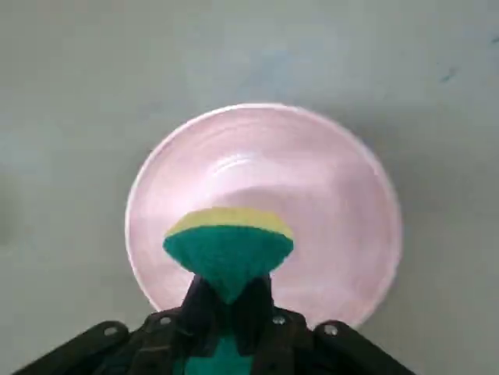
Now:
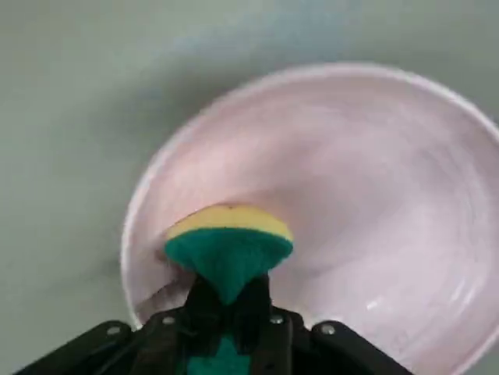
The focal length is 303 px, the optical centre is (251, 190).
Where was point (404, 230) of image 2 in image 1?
[320, 219]
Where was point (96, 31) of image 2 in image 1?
[138, 54]
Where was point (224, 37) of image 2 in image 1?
[216, 70]
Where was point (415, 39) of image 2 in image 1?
[337, 90]
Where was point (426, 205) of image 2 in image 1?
[336, 202]
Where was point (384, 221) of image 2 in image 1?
[307, 209]
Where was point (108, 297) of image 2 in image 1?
[109, 233]
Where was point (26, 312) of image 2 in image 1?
[52, 234]
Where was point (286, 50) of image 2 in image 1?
[253, 84]
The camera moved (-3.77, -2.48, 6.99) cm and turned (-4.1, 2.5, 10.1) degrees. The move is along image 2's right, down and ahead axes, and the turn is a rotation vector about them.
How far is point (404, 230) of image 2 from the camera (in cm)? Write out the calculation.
Match in image 1: (320, 219)
Lens distortion: small
Corrected for the turn = (320, 219) rotated by (4.1, -2.5, -10.1) degrees = (308, 186)
Shift in x = 308 - 404 = -96 px
Pixels from centre = 308 - 251 = 57 px
Depth = (focal length * move right - pixels from centre * move ahead) / shift = (303 * (-3.77) - 57 * 6.99) / (-96) = (-1142.31 - 398.43) / (-96) = -1540.74 / (-96) = 16.0 cm
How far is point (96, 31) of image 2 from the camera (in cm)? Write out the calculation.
Match in image 1: (138, 54)
Lens distortion: small
Corrected for the turn = (138, 54) rotated by (4.1, -2.5, -10.1) degrees = (93, 49)
Shift in y = 49 - 31 = 18 px
Pixels from centre = 49 - 190 = -141 px
Depth = (focal length * move down - pixels from centre * move ahead) / shift = (303 * (-2.48) - (-141) * 6.99) / 18 = (-751.44 - (-985.59)) / 18 = 234.15 / 18 = 13.0 cm
